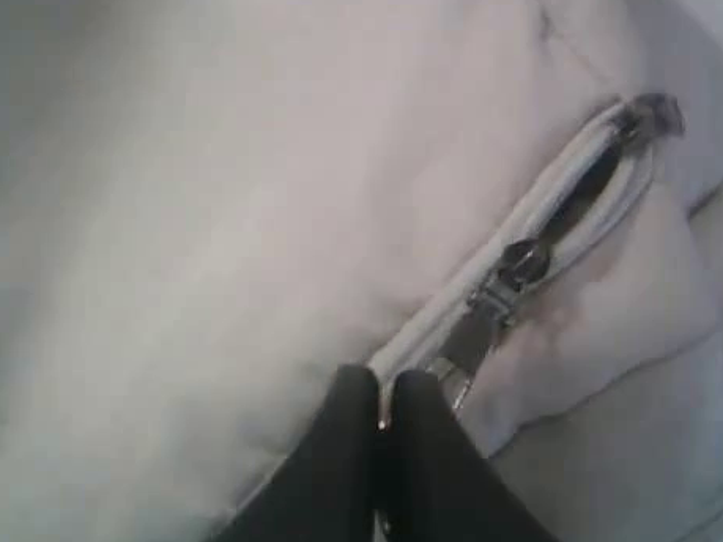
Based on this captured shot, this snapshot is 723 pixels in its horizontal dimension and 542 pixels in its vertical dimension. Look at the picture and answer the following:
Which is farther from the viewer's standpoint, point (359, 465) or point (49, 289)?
point (49, 289)

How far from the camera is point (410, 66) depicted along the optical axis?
20.1 centimetres

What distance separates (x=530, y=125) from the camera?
0.605 feet

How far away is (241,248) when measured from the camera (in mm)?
212

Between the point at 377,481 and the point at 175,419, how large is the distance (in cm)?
11.4

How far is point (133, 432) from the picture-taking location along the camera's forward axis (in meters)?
0.212

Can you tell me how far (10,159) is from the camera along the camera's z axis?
24.6 cm

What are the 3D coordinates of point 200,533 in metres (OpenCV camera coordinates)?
(-0.040, 0.065, 0.199)

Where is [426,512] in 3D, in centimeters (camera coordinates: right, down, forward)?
(0.7, 2.4, 8.0)

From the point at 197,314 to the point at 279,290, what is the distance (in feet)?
0.085

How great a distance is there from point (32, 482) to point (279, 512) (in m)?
0.172

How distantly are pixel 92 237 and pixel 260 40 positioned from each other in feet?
0.254

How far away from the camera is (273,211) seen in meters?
0.211

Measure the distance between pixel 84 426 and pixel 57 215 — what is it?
6.5 cm

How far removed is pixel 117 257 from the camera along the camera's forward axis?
0.756ft

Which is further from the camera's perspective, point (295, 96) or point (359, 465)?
point (295, 96)

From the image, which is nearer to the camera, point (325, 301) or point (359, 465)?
point (359, 465)

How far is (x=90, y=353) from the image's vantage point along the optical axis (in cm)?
22.6

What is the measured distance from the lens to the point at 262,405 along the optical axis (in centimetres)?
19.7

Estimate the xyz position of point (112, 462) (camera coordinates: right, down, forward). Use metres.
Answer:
(-0.066, 0.051, 0.214)

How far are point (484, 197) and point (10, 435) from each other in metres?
0.153
